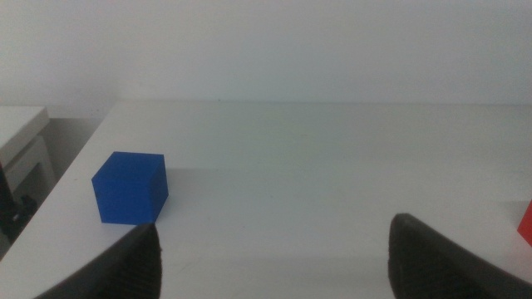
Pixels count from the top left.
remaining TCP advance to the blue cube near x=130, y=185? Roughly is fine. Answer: It's 8 in.
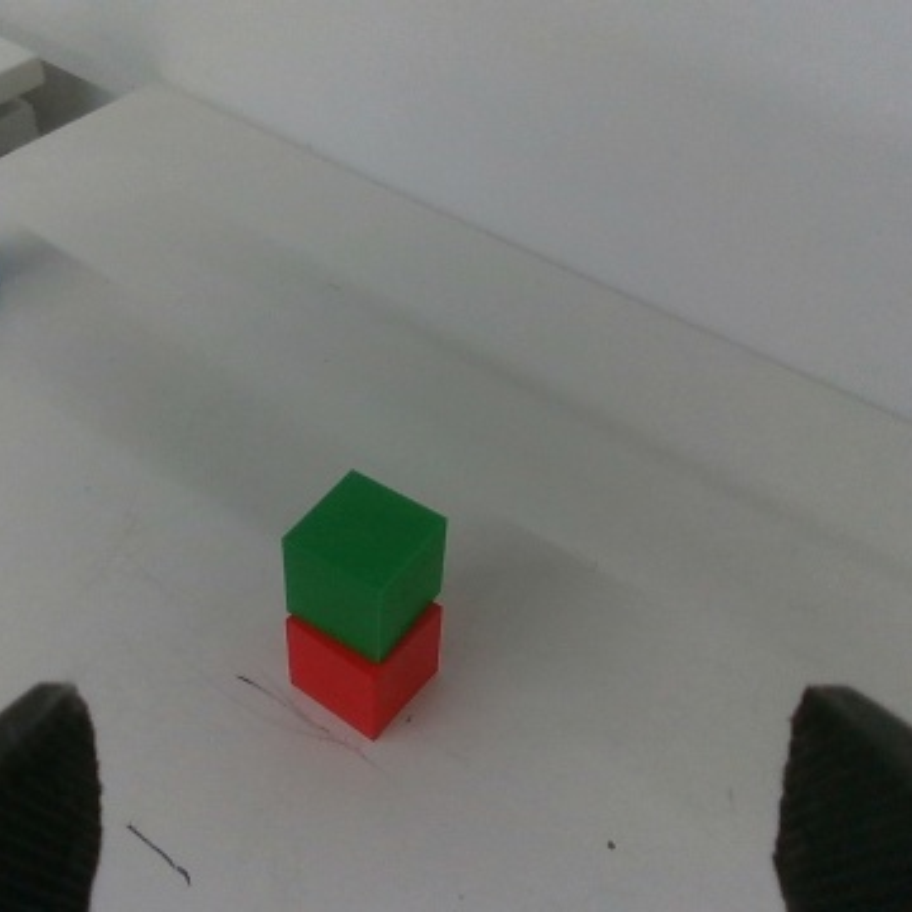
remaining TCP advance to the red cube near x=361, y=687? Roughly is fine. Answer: It's 13 in.
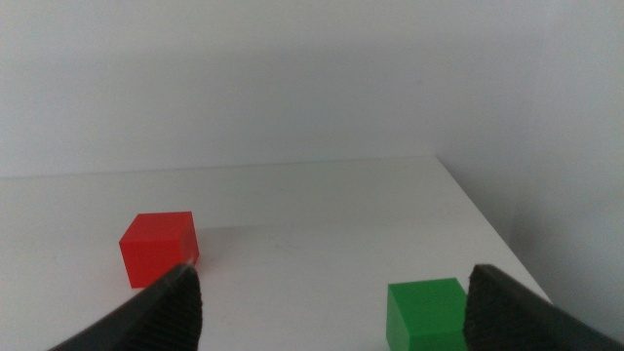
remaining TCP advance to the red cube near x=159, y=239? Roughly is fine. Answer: It's 9 in.
